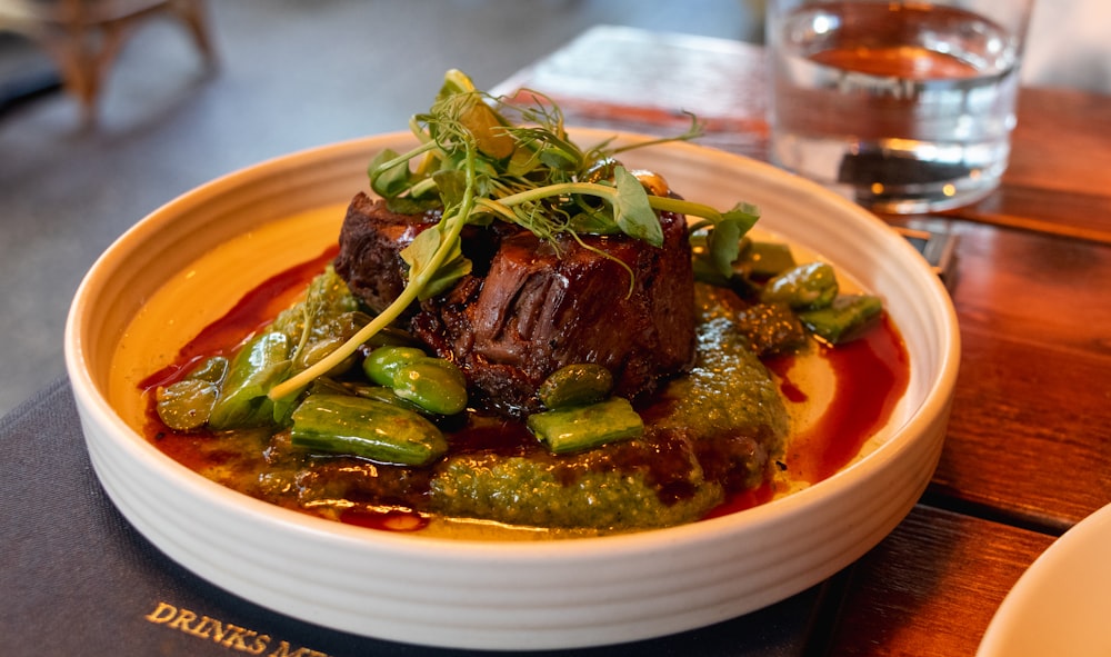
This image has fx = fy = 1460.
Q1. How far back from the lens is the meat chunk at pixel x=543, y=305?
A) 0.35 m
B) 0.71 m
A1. A)

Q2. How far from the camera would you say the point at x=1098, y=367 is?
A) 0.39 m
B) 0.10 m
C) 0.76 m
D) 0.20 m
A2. A)

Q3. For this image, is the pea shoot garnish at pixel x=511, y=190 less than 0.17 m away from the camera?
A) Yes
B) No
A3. B)

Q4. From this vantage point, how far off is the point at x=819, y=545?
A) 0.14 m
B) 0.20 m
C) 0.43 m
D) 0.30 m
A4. D)

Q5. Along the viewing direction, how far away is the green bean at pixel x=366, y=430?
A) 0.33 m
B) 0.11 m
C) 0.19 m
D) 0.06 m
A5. A)

